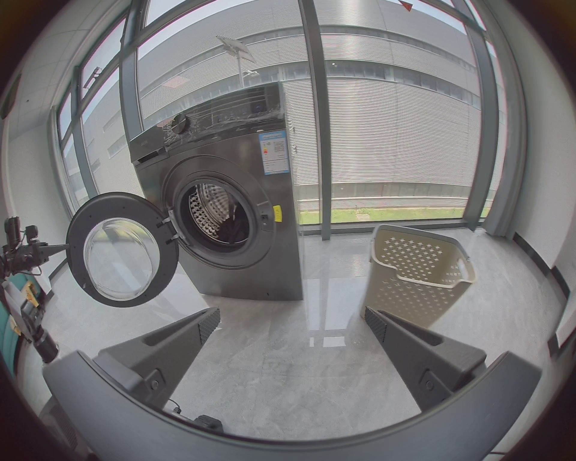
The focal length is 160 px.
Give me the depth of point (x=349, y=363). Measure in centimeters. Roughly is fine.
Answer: 44cm
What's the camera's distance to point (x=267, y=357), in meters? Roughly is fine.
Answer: 0.50m
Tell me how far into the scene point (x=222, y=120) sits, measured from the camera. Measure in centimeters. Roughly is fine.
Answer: 33cm
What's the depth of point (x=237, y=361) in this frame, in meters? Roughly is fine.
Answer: 0.49m
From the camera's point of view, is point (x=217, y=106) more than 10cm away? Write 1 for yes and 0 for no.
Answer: 1
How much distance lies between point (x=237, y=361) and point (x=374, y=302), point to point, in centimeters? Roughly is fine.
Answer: 58cm
